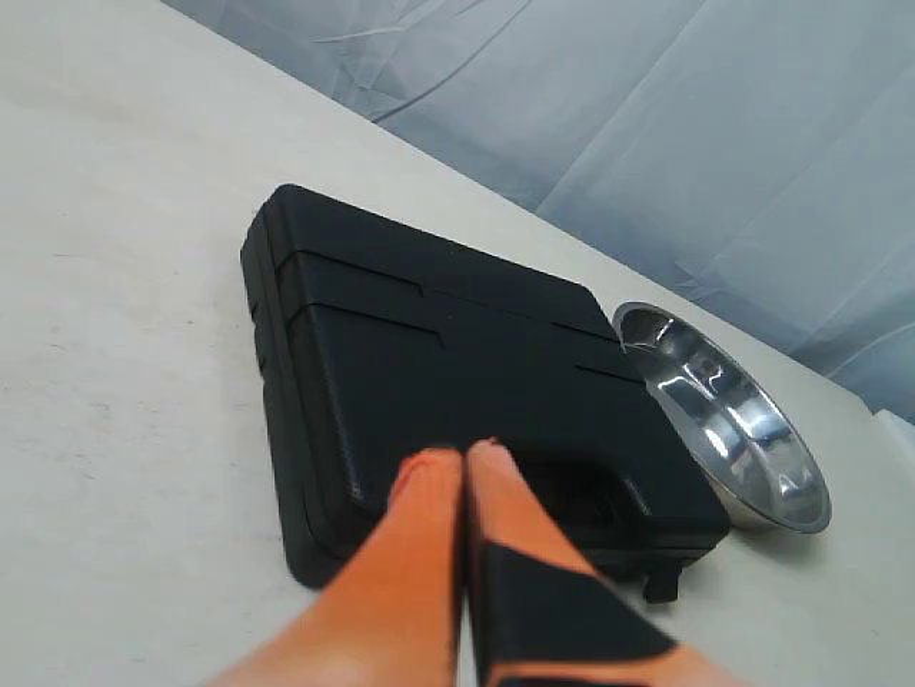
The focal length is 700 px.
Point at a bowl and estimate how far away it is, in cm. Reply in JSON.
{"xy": [729, 414], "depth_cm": 67.5}
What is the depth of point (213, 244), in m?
0.414
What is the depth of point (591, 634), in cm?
6.5
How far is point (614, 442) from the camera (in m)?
0.404
